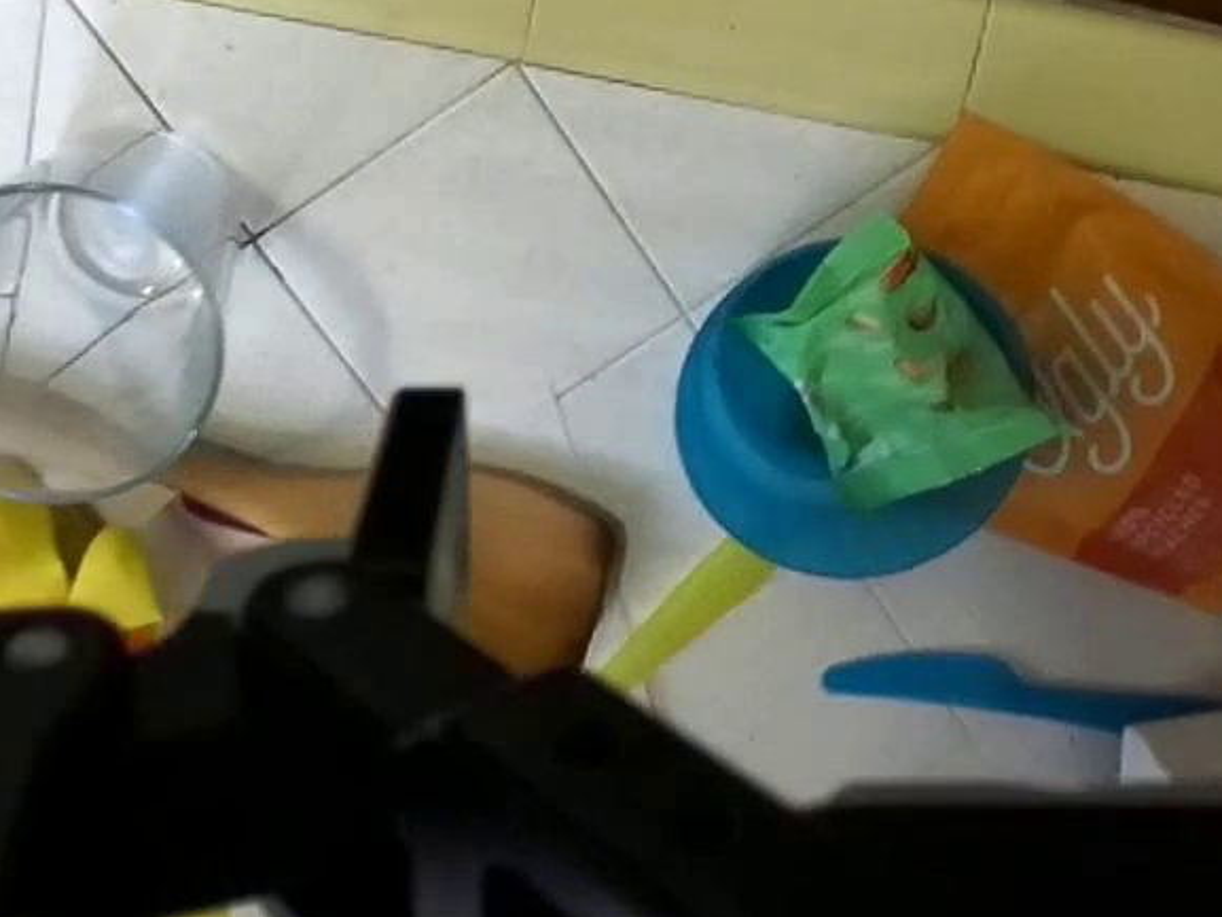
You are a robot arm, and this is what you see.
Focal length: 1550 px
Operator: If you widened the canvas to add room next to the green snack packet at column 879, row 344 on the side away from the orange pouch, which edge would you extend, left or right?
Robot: Left
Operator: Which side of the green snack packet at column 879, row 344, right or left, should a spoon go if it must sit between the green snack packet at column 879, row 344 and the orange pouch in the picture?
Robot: Right
